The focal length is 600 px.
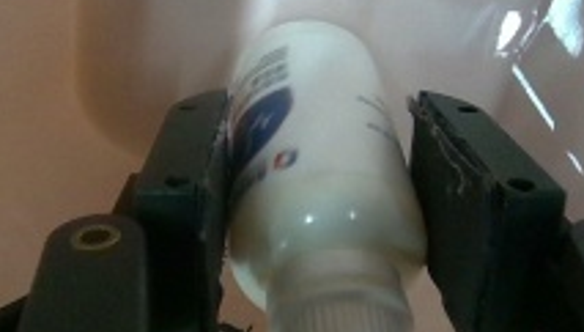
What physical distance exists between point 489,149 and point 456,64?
49 millimetres

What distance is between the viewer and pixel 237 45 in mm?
128

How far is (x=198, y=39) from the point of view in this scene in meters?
0.13

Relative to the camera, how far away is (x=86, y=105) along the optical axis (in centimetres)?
13.9

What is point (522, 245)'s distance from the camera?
0.08 meters

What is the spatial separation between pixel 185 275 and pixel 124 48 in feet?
0.23

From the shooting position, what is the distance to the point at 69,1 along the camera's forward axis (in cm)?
12.5

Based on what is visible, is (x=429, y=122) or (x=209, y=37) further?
(x=209, y=37)

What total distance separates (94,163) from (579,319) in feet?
0.36

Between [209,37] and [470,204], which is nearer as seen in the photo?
[470,204]

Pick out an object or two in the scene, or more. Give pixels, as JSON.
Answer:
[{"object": "small white bottle", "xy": [313, 157]}]

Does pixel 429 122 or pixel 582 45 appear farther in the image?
pixel 582 45

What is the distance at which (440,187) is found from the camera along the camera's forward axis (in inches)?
3.51

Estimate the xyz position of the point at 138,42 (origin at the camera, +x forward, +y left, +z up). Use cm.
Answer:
(12.8, 3.4, 2.7)

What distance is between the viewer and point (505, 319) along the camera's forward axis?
80 mm

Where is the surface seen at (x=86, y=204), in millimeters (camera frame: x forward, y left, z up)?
(142, 50, -9)

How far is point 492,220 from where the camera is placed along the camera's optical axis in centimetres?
7.6

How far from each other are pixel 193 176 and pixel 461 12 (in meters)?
0.07
